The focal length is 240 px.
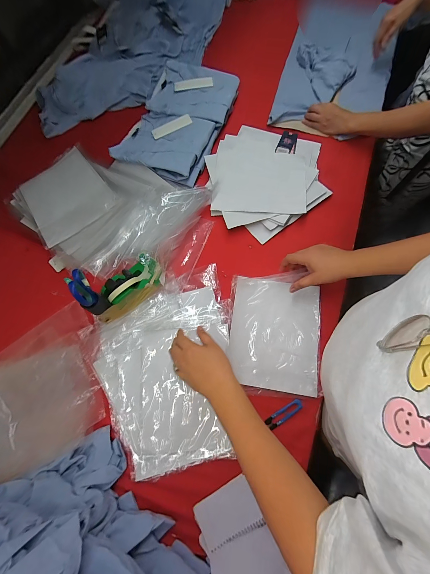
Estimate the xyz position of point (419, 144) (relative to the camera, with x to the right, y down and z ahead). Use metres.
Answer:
(0.652, -0.456, 0.757)

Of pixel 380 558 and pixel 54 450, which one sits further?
pixel 54 450

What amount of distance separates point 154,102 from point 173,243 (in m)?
0.487

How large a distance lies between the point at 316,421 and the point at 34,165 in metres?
1.081

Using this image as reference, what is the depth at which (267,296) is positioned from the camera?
0.591 m

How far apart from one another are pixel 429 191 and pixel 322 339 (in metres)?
0.811

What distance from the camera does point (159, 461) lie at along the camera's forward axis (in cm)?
49.3

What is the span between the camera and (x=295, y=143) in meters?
0.724

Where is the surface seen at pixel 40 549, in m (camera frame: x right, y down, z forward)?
(-0.241, 0.363, 0.328)

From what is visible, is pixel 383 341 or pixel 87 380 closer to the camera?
pixel 383 341

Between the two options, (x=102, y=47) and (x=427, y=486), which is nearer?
(x=427, y=486)

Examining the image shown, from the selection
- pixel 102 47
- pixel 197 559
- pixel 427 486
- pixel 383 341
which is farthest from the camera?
pixel 102 47

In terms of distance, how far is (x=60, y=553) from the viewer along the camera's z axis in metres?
0.331

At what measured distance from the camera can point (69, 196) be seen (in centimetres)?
66.7

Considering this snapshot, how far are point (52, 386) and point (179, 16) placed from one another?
1310 millimetres

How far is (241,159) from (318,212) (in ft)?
0.888

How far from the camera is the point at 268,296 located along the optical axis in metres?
0.591

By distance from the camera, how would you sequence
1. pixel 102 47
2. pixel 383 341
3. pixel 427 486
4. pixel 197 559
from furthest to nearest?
pixel 102 47 → pixel 197 559 → pixel 383 341 → pixel 427 486

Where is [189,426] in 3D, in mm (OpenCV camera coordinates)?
(-55, 303, 515)

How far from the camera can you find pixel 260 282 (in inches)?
23.58

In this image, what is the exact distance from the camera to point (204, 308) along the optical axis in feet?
1.910

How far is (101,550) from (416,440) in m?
0.492

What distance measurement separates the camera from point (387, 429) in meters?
0.206
